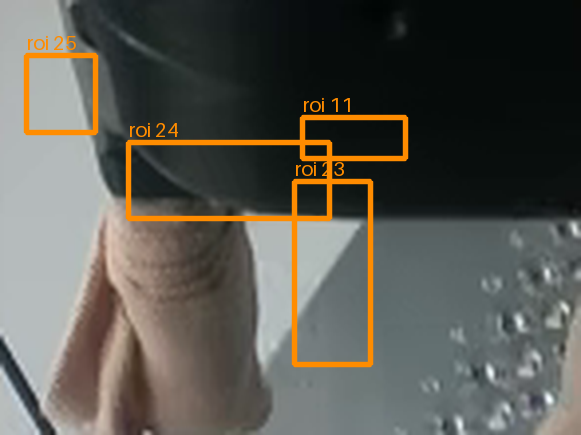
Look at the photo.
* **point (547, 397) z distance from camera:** 36 cm.
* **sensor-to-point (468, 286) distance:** 38 cm.
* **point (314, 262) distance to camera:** 40 cm.
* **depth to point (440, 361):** 37 cm.
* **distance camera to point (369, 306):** 38 cm.
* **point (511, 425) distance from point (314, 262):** 9 cm.
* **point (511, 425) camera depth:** 35 cm.
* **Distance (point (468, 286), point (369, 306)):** 3 cm.
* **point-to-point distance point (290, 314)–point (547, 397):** 9 cm.
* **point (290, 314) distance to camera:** 39 cm.
